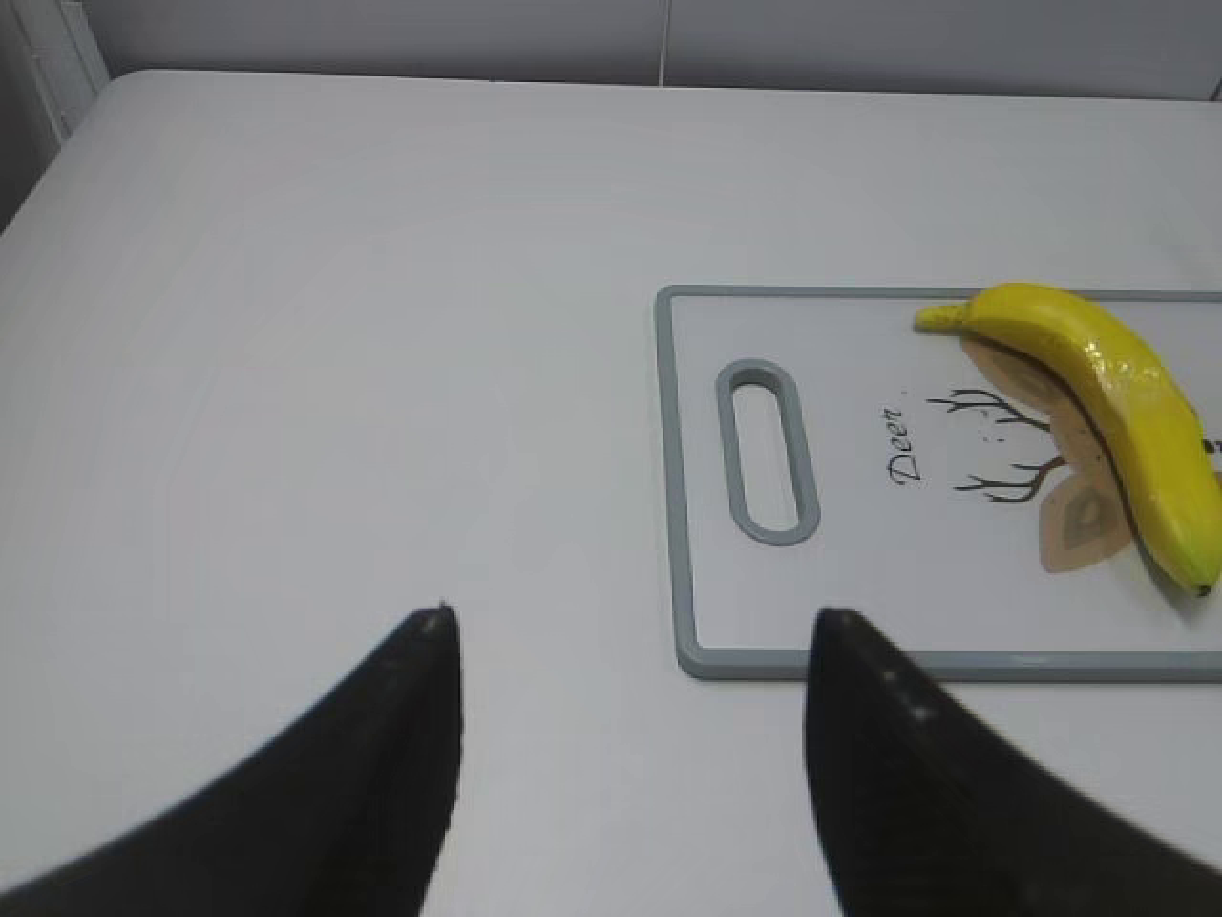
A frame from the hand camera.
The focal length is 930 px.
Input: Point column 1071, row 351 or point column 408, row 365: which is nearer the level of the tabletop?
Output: point column 408, row 365
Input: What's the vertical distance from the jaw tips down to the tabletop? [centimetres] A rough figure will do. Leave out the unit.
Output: 24
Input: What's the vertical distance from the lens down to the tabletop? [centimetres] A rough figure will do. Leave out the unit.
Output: 35
